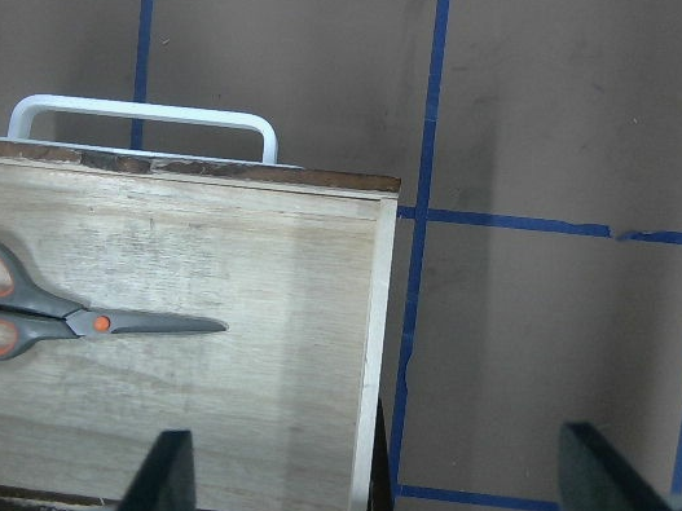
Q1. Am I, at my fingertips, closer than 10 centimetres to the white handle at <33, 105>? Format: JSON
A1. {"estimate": false}

